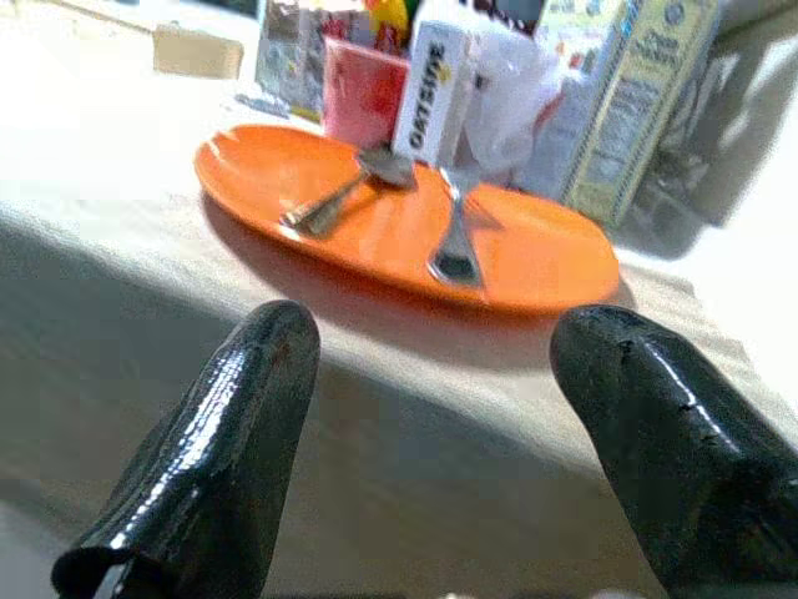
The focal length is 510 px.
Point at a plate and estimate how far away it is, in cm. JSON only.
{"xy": [546, 261], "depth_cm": 25.4}
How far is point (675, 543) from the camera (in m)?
0.068
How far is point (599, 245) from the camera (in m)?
0.280
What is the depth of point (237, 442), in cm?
6.1
